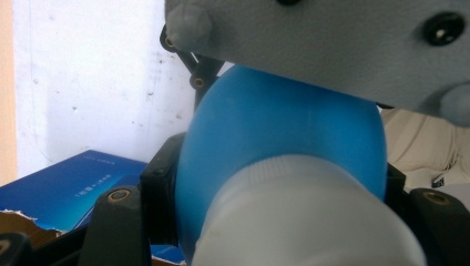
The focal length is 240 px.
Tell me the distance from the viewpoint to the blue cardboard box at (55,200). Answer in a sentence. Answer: From the lens, the blue cardboard box at (55,200) is about 232 mm away.
